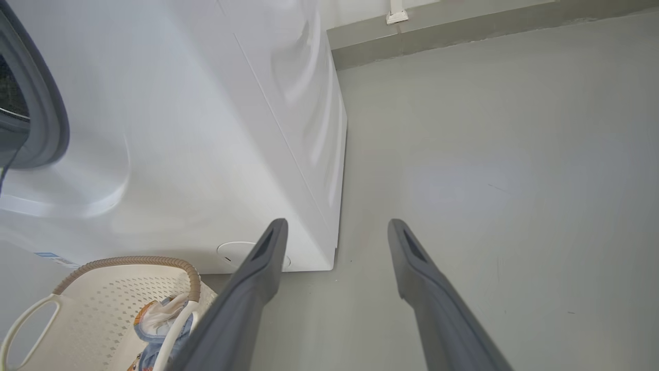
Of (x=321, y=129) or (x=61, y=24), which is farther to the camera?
(x=321, y=129)

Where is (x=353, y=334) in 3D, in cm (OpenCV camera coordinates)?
(3.6, 20.4, 34.3)

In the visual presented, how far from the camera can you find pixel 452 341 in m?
0.058

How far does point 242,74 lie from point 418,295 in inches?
7.51

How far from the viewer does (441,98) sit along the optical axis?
0.635 metres

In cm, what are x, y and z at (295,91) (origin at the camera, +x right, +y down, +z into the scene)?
(-3.8, -11.0, 30.5)

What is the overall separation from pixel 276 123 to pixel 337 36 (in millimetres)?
800

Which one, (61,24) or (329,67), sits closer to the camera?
(61,24)

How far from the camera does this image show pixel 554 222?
36.4 cm

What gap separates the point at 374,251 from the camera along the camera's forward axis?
41.5cm

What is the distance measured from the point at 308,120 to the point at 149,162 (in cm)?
18.9

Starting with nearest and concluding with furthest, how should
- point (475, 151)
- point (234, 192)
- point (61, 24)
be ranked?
point (61, 24), point (234, 192), point (475, 151)

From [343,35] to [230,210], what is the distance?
841mm

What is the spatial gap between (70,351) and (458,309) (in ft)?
1.858

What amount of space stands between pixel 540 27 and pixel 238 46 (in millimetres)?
955

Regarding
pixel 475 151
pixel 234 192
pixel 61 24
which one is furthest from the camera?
pixel 475 151

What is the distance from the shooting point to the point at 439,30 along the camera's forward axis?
0.768 meters

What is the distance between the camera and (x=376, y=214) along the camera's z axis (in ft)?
1.516

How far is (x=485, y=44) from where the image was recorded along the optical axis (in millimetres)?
752

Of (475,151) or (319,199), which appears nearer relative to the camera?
(319,199)

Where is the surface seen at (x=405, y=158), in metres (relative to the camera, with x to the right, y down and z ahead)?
(0.163, -0.053, 0.533)

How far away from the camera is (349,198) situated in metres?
0.502

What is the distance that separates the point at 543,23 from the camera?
0.720m
